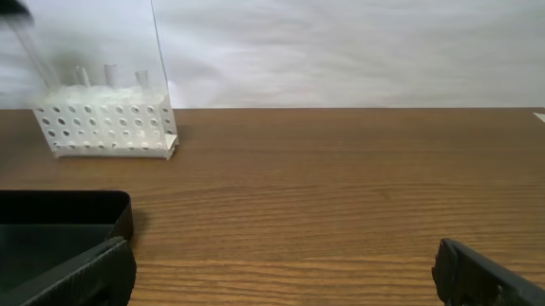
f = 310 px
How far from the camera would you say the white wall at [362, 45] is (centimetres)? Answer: 56.6 cm.
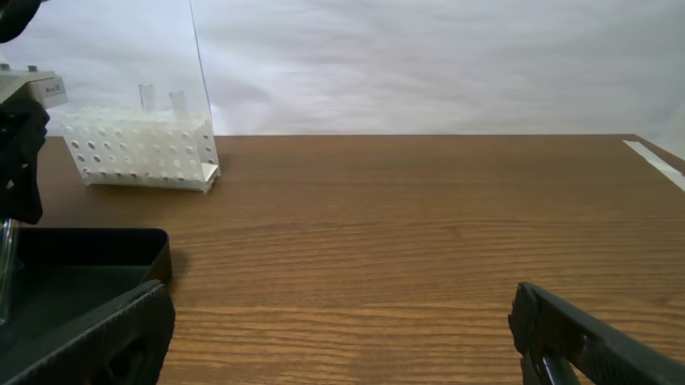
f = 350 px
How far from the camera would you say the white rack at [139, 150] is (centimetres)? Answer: 44.4 cm.
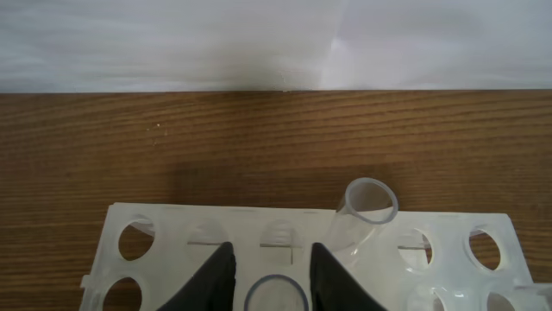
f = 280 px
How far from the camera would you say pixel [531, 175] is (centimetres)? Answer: 23.7 cm.
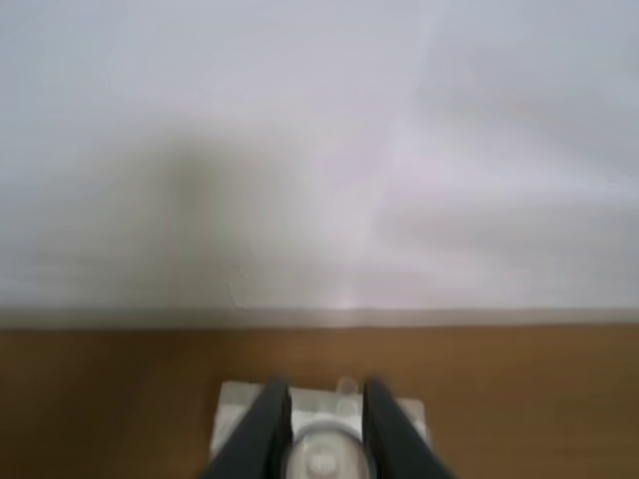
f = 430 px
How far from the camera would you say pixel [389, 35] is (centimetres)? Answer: 26.3 cm.
